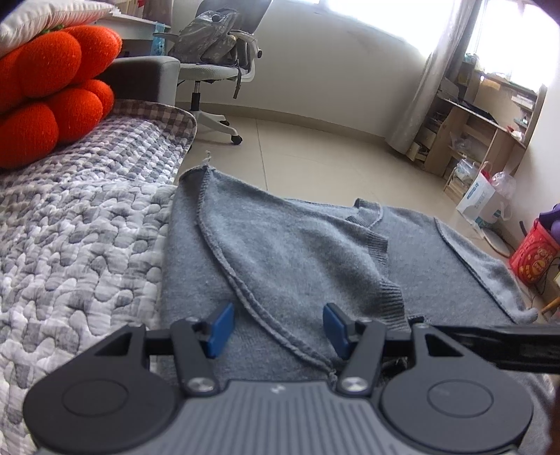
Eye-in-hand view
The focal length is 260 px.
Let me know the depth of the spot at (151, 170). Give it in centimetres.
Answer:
roughly 40.4 centimetres
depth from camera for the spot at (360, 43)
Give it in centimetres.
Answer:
roughly 159.7 centimetres
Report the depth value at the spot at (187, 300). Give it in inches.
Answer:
roughly 6.2 inches
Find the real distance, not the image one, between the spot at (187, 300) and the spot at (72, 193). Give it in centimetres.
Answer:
roughly 19.7 centimetres
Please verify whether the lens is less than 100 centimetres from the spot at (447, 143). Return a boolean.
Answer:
false
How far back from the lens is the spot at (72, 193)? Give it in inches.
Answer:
roughly 8.4 inches
